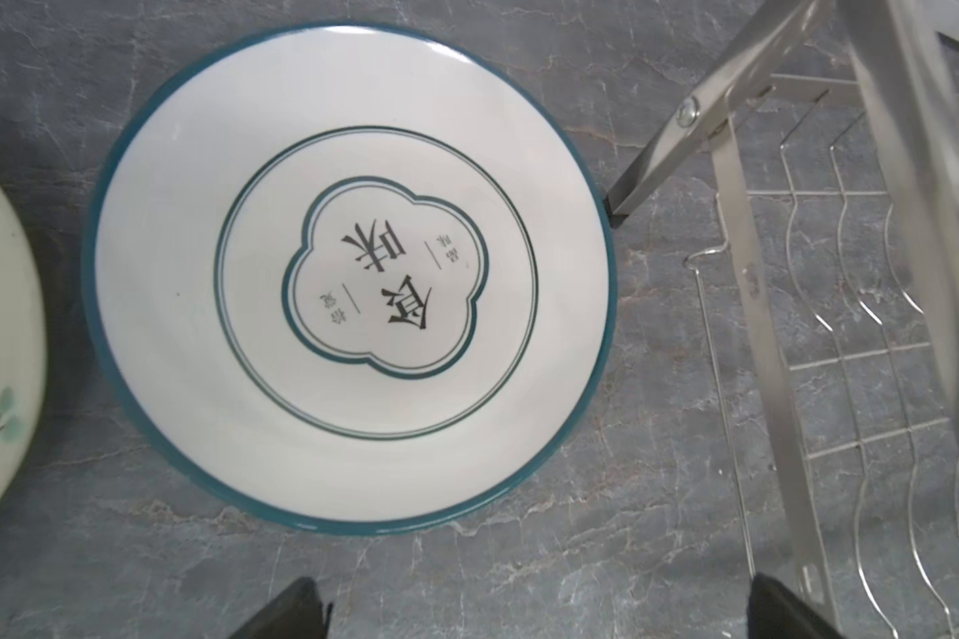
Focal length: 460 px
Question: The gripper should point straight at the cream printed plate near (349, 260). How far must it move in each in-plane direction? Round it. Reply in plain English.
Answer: Lining the jaws up with the cream printed plate near (349, 260) requires a translation of 8 cm left and 3 cm up.

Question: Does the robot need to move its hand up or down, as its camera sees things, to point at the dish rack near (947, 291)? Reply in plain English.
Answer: Aiming the end effector at the dish rack requires, in the camera image, a move up.

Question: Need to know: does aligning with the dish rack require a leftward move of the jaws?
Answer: No.

